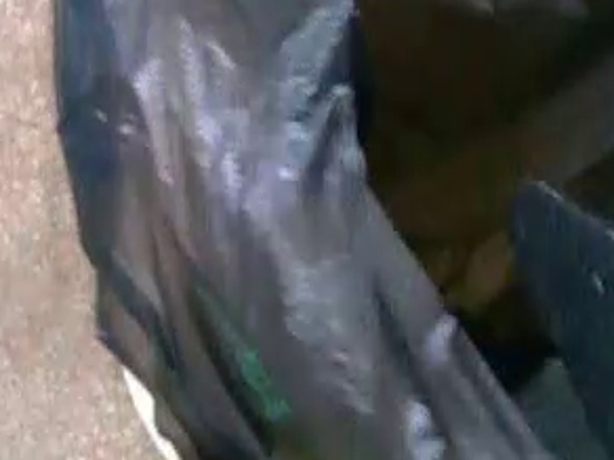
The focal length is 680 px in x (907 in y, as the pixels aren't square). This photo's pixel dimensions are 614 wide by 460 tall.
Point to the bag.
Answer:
(234, 240)

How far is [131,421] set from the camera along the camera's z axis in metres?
0.356

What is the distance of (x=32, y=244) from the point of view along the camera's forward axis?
35.7 cm

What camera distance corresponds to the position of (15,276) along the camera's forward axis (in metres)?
0.348

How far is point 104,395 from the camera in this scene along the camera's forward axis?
1.151 feet

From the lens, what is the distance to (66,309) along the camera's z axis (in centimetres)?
35.3

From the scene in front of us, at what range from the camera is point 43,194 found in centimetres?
36.8
